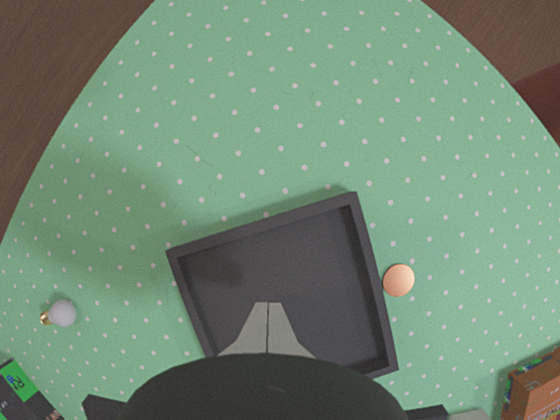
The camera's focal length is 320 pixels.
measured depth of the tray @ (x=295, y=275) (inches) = 8.1
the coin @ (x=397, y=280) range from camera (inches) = 8.1
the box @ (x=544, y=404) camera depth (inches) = 6.9
